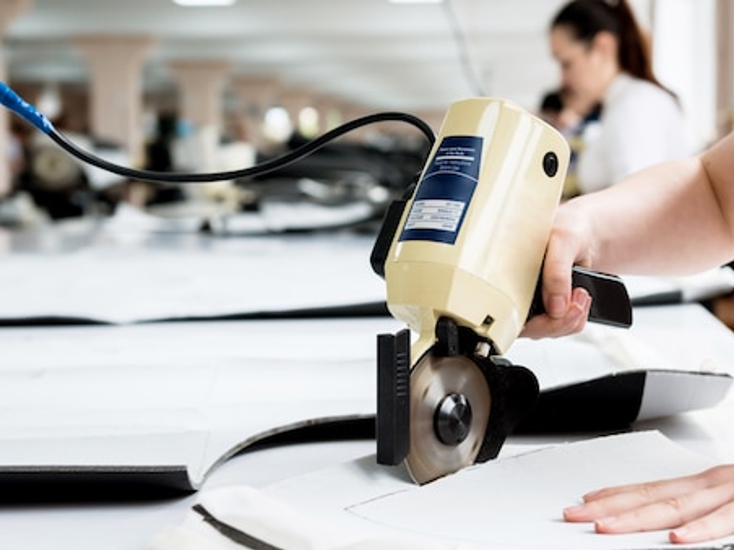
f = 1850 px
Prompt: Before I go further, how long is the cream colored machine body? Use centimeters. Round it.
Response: 24

